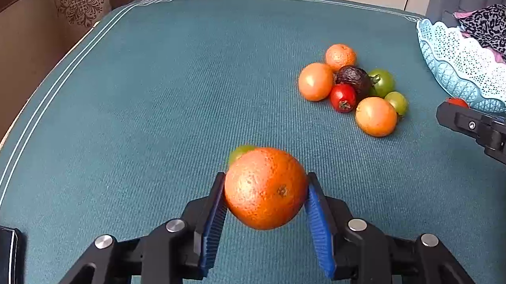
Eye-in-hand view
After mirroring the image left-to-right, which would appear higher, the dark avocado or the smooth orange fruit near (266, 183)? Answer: the dark avocado
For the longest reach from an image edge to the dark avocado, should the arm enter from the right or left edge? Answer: left
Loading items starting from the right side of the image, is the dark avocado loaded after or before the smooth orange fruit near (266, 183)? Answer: before
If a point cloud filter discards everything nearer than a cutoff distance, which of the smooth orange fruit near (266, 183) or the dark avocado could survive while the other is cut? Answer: the dark avocado
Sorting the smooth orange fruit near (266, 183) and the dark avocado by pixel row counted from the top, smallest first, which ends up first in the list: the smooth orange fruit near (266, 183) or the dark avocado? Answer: the dark avocado
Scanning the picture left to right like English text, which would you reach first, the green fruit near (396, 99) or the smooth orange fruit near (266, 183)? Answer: the smooth orange fruit
